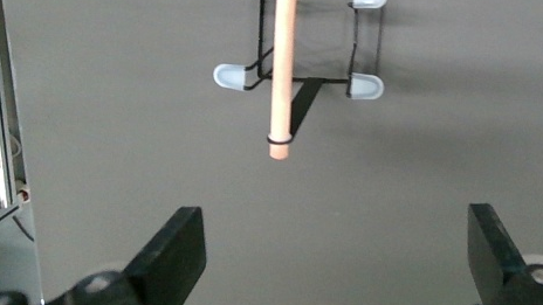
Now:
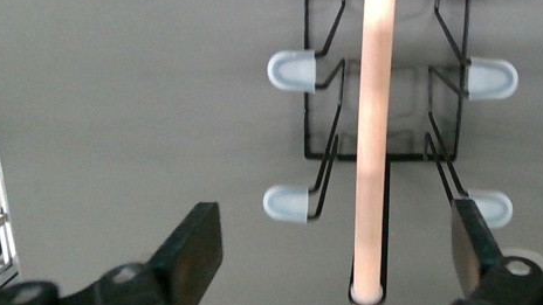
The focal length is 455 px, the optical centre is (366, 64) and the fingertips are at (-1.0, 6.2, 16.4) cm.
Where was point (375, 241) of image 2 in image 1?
[284, 96]
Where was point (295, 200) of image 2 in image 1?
[236, 74]
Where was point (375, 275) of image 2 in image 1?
[285, 121]
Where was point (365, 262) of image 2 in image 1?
[278, 112]
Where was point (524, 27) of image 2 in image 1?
out of view
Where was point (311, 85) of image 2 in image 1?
out of view
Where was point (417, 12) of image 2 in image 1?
out of view
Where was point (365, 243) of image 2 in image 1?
[279, 98]
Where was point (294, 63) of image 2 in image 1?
out of view
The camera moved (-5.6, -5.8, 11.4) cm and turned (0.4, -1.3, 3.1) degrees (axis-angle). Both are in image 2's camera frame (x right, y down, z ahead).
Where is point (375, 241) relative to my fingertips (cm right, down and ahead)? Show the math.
Match in image 1: (284, 96)
Lens distortion: small
Corrected for the turn = (284, 96) rotated by (-0.4, 1.3, -3.1) degrees = (296, 103)
Shift in y = 103 - 241 = -138 px
Pixels from centre = 103 - 64 = 39 px
Depth = (focal length * move down - pixels from centre * move ahead) / shift = (455 * (-5.8) - 39 * 11.4) / (-138) = (-2639 - 444.6) / (-138) = -3083.6 / (-138) = 22.3 cm
Right of the camera = (x - centre x) * depth / focal length = (375 - 366) * 22.3 / 455 = 0.4 cm
Down from the camera = (y - centre y) * depth / focal length = (241 - 64) * 22.3 / 455 = 8.7 cm
From the fingertips = (right, down, depth) - fingertips = (0.4, 8.7, 22.3) - (-1.0, 6.2, 16.4) = (1.4, 2.5, 5.9) cm
If I closed now, would that point be between the fingertips? no
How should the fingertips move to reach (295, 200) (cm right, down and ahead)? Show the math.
Match in image 1: (236, 74)
Lens distortion: small
Corrected for the turn = (236, 74) rotated by (-0.4, 1.3, -3.1) degrees = (248, 84)
Shift in y = 84 - 200 = -116 px
Pixels from centre = 84 - 64 = 20 px
Depth = (focal length * move down - pixels from centre * move ahead) / shift = (455 * (-5.8) - 20 * 11.4) / (-116) = (-2639 - 228) / (-116) = -2867 / (-116) = 24.7 cm
Right of the camera = (x - centre x) * depth / focal length = (295 - 366) * 24.7 / 455 = -3.9 cm
Down from the camera = (y - centre y) * depth / focal length = (200 - 64) * 24.7 / 455 = 7.4 cm
From the fingertips = (right, down, depth) - fingertips = (-3.9, 7.4, 24.7) - (-1.0, 6.2, 16.4) = (-2.9, 1.2, 8.3) cm
If I closed now, would that point be between the fingertips? no
